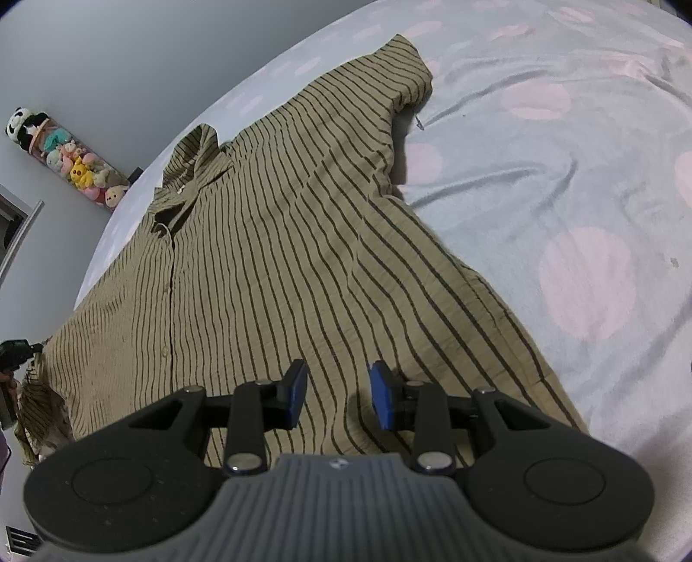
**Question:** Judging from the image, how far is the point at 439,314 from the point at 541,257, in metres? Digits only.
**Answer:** 0.079

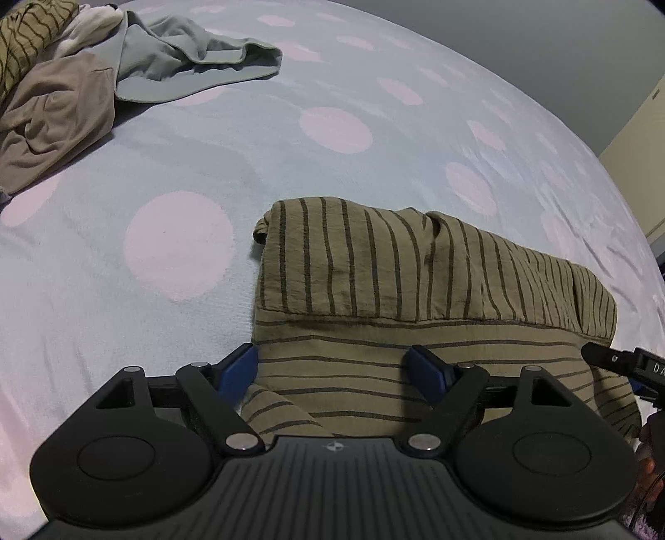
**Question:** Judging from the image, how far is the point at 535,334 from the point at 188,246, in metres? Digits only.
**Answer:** 0.220

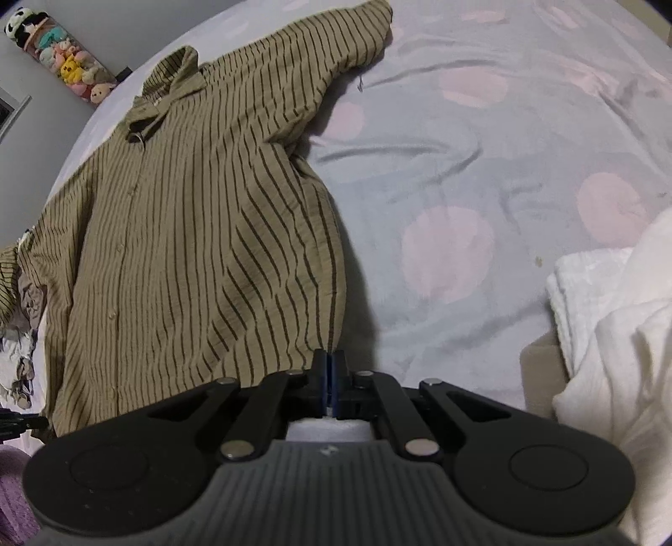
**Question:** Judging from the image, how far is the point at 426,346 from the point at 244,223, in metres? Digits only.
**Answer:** 0.161

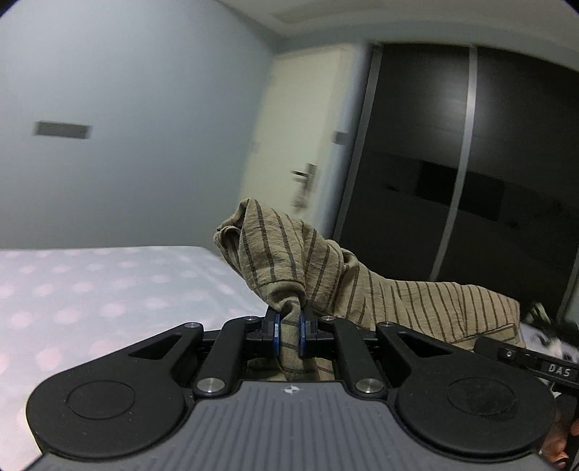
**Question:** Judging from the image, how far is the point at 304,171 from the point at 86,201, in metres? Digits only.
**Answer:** 1.603

